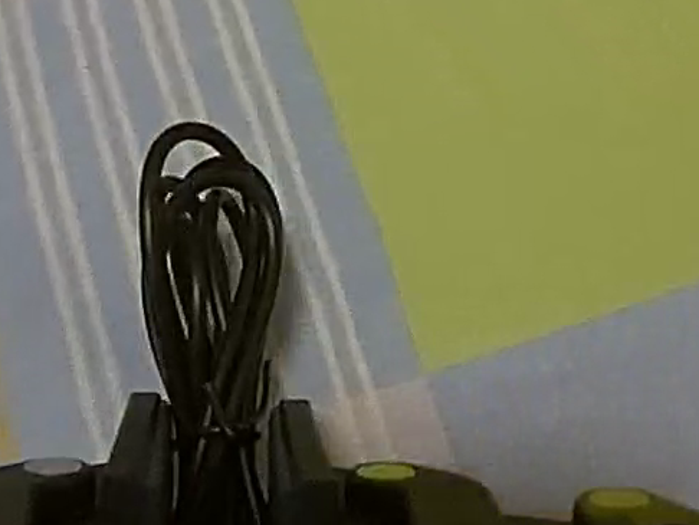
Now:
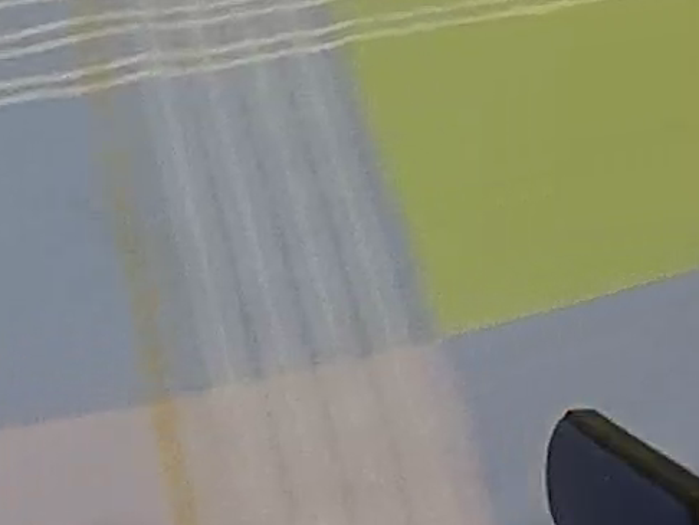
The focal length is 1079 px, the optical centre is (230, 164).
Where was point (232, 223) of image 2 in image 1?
[109, 206]
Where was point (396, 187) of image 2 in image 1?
[348, 144]
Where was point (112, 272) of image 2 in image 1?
out of view
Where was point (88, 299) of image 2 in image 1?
out of view
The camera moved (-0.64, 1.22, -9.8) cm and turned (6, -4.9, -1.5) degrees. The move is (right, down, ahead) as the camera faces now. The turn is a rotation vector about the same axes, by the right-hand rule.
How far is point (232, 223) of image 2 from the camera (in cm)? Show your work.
Match in image 1: (109, 206)
Lens distortion: small
With the camera's turn undone = (109, 206) rotated by (-6, 4.9, 1.5) degrees = (199, 318)
Disparity in y = 318 - 223 = 95 px
Pixels from centre = 318 - 164 = 154 px
Depth = (focal length * move down - pixels from centre * move ahead) / disparity = (1079 * 1.22 - 154 * (-9.8)) / 95 = (1316.38 - (-1509.2)) / 95 = 2825.58 / 95 = 29.7 cm
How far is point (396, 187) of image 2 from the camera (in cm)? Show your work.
Match in image 1: (348, 144)
Lens distortion: small
With the camera's turn undone = (348, 144) rotated by (-6, 4.9, 1.5) degrees = (442, 262)
Disparity in y = 262 - 187 = 75 px
Pixels from centre = 262 - 164 = 98 px
Depth = (focal length * move down - pixels from centre * move ahead) / disparity = (1079 * 1.22 - 98 * (-9.8)) / 75 = (1316.38 - (-960.4)) / 75 = 2276.78 / 75 = 30.4 cm
